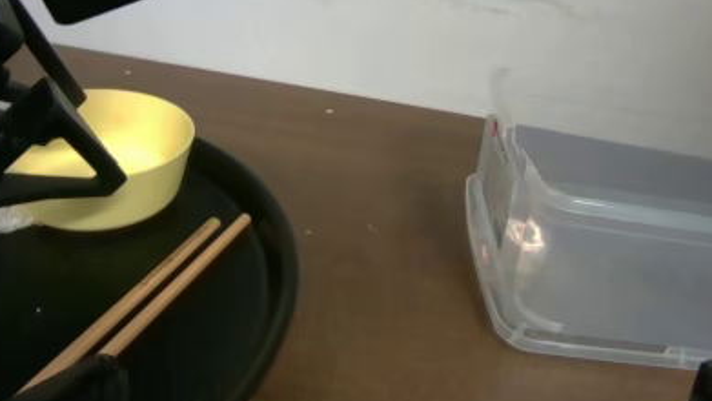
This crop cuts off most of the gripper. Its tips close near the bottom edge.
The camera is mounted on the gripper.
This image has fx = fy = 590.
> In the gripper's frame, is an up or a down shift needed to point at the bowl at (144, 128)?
Down
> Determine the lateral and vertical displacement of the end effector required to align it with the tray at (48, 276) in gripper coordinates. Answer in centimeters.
Left 19.7 cm / down 11.6 cm
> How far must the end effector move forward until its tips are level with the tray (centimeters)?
19.7 cm
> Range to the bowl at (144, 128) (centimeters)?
41.6 cm
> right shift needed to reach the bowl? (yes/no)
No
